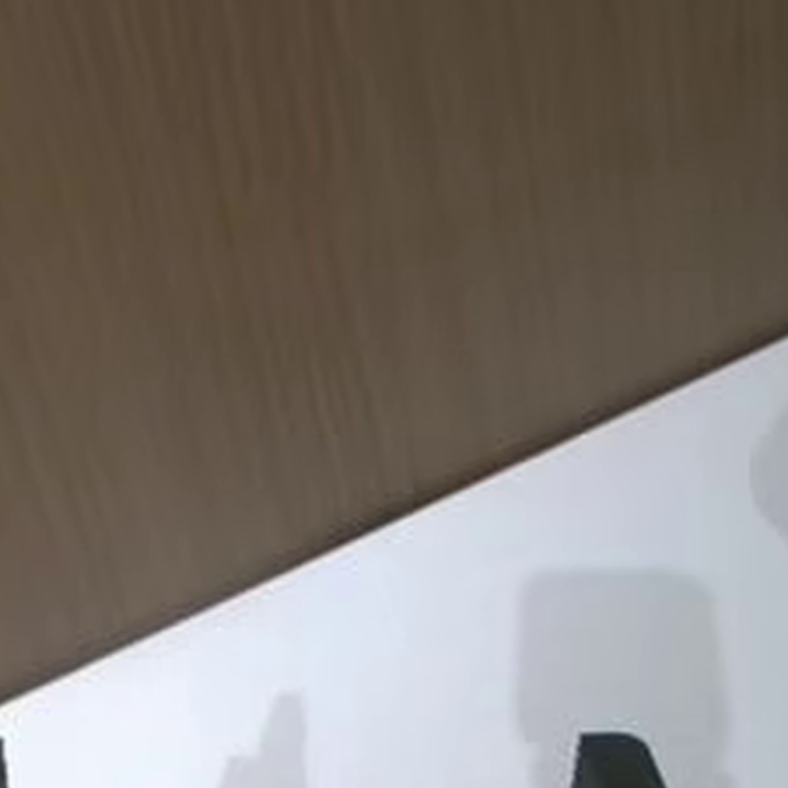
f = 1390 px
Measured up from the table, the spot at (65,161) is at 5.9 inches.
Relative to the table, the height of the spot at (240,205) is 4.8 inches.
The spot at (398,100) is 5.3 inches above the table.
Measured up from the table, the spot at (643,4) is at 5.4 inches.
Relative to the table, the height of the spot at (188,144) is 5.6 inches.
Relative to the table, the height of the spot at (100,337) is 4.0 inches.
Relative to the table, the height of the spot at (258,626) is 0.0 inches.
